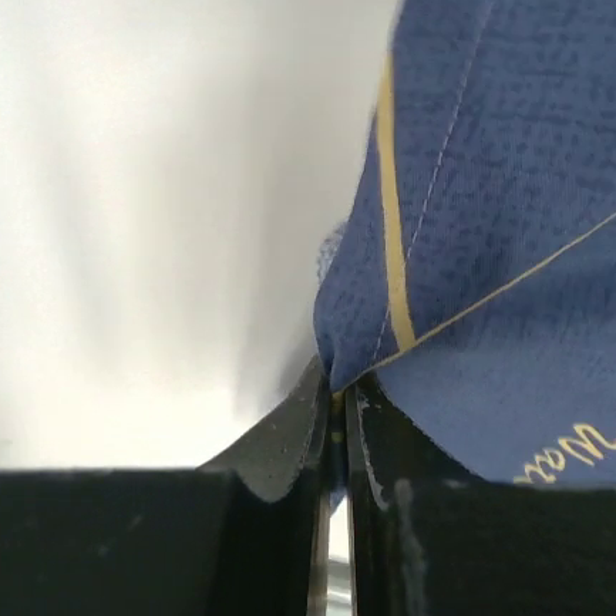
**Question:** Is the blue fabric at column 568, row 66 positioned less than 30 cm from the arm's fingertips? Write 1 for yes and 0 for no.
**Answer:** 1

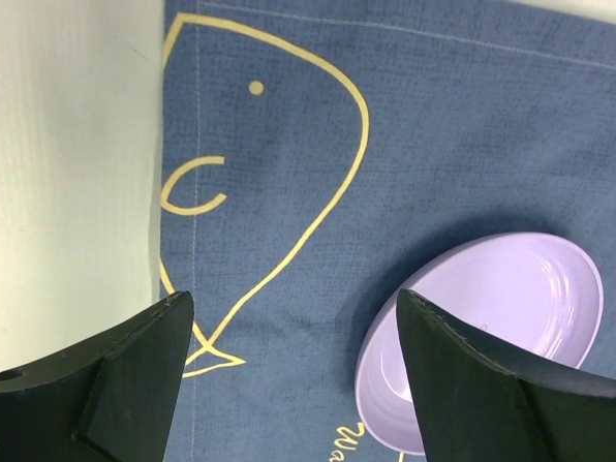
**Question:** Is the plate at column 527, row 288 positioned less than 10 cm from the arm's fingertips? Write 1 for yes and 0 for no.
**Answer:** 0

